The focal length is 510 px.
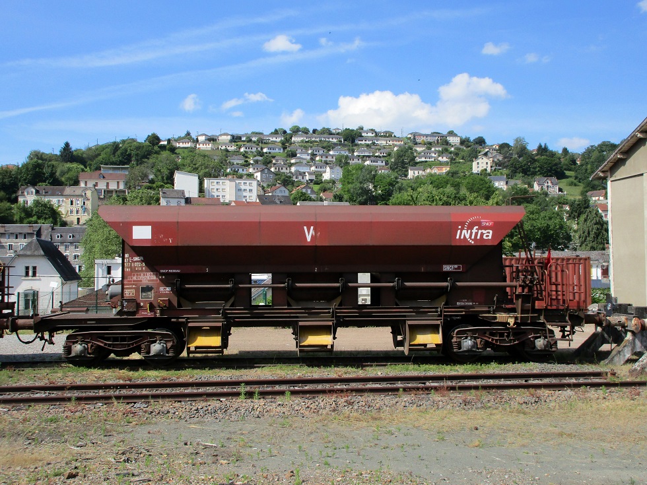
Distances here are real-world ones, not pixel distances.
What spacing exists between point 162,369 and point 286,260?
4.12 m

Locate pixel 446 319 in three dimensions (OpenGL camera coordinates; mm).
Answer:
(3234, -2029, -13367)

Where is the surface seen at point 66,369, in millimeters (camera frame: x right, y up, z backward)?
(-6317, -3114, -12500)

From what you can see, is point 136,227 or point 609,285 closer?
point 136,227

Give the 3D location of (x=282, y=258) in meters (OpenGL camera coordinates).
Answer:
(-1.01, -0.39, -12.61)

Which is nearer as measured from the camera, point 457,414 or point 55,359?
point 457,414

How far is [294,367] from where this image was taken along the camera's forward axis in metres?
12.8

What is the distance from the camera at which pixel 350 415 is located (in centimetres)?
905

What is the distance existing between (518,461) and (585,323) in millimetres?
7614

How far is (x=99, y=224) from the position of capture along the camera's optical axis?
65562mm

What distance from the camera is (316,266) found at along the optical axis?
12.8 m

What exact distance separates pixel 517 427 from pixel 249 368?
6694 millimetres

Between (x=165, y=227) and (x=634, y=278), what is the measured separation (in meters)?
21.0

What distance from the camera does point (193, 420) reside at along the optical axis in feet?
29.3

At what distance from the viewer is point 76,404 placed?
9609mm

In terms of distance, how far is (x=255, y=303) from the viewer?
53.1ft

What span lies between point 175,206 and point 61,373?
15.8ft

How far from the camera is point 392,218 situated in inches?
499

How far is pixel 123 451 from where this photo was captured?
7180 millimetres

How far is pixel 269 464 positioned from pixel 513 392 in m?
5.92

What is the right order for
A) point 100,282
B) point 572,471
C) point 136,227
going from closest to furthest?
point 572,471
point 136,227
point 100,282

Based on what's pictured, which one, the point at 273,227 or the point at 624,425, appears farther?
the point at 273,227

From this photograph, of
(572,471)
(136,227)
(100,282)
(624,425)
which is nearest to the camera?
(572,471)
